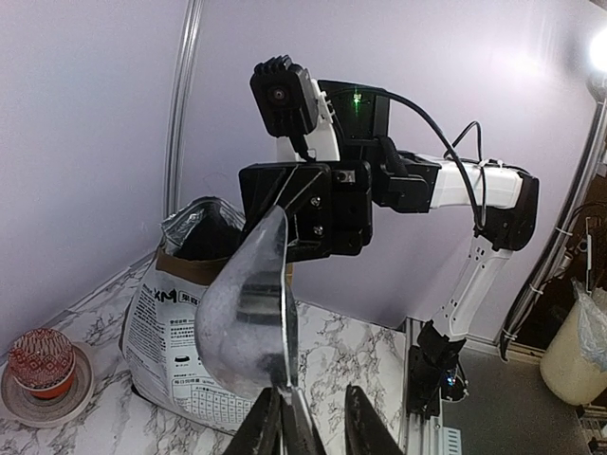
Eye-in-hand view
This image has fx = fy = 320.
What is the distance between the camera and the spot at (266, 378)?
about 3.8 inches
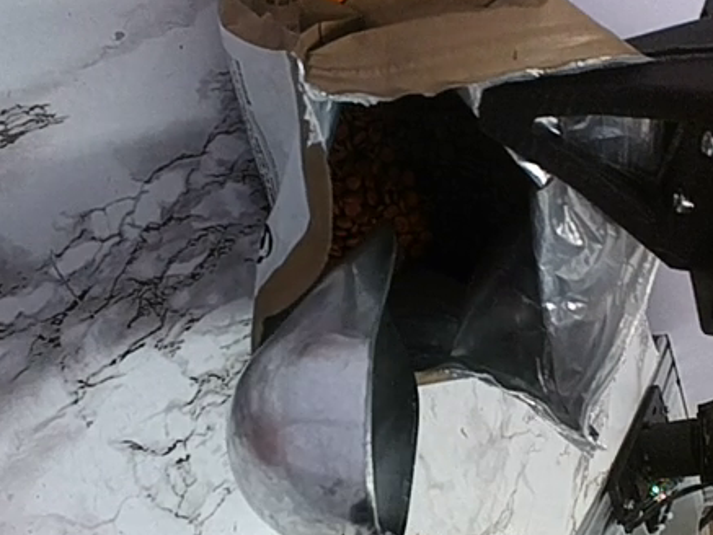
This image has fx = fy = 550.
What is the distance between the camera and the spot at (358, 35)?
about 5.3 inches
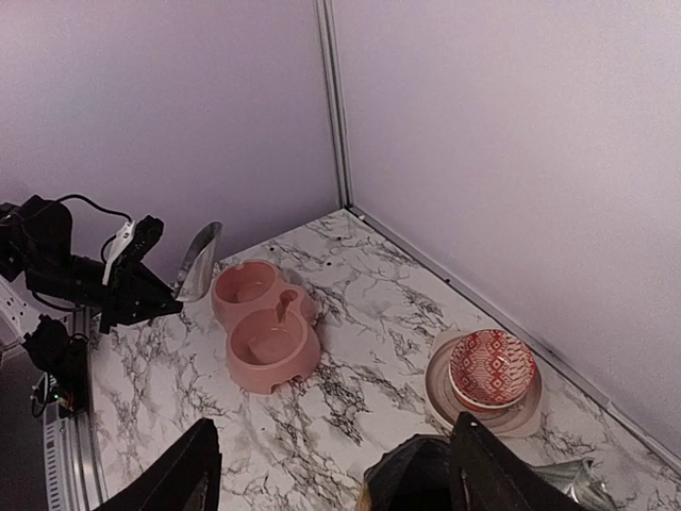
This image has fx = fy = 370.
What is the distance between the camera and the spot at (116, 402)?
about 21.3 inches
